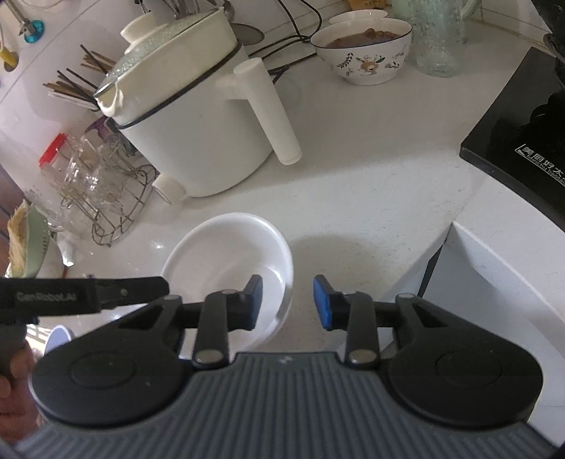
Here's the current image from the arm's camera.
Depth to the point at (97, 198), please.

about 29.2 centimeters

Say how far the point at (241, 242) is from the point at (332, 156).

about 14.6 centimeters

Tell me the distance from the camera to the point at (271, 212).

about 26.2 centimeters

